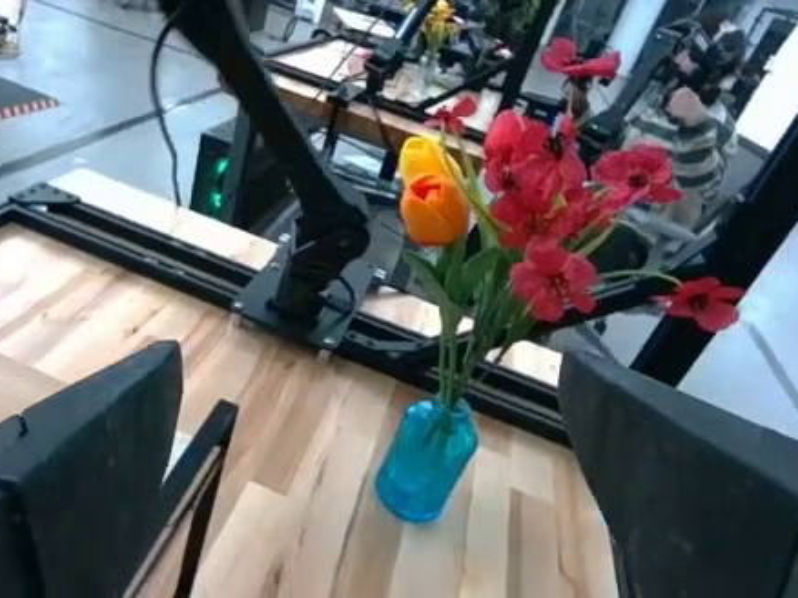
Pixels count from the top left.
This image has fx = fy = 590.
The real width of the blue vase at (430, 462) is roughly 0.060 m.
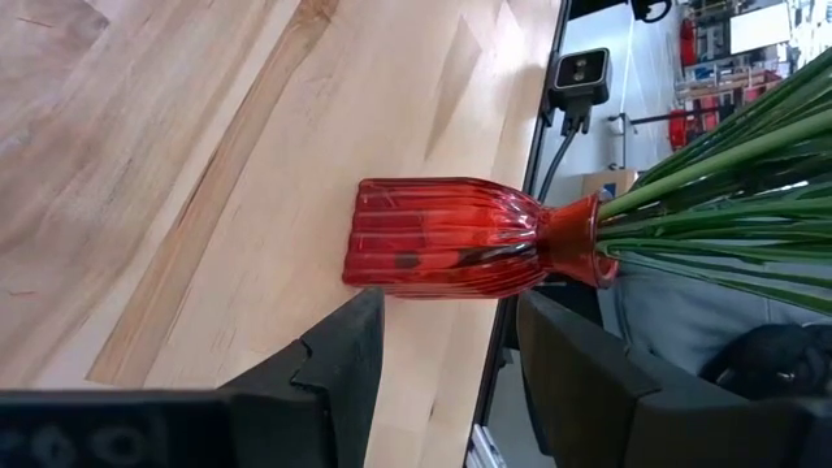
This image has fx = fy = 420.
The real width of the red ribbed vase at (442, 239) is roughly 0.050 m.
